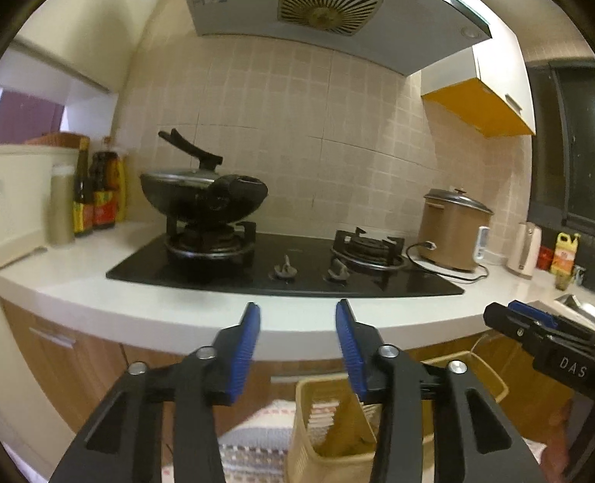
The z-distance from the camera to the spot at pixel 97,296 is 24.0 cm.
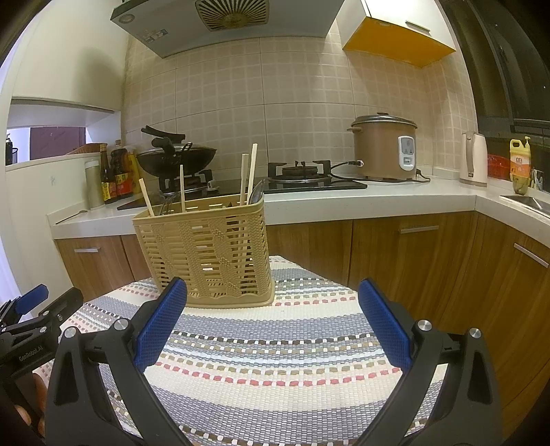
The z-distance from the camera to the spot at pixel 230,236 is 25.0 cm.
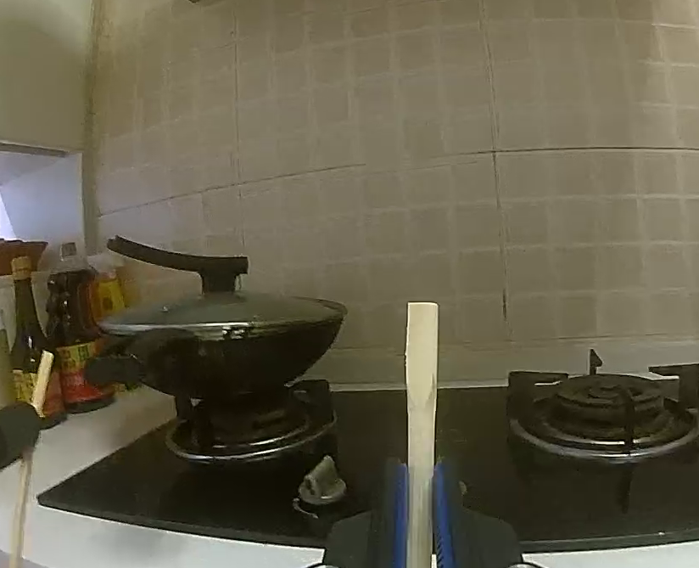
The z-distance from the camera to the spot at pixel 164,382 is 53.7 cm.
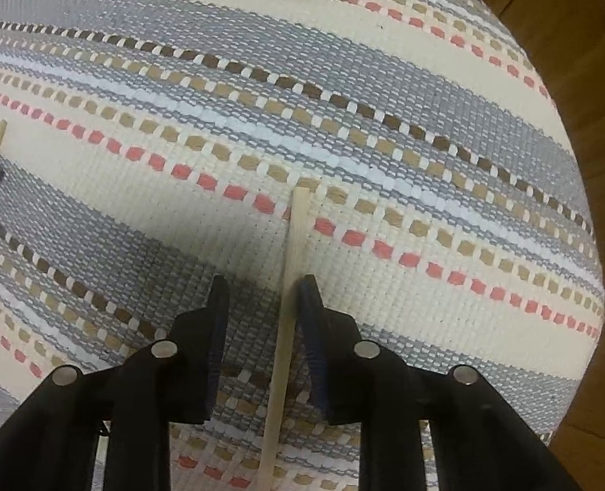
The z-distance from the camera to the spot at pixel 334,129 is 14.0 cm.
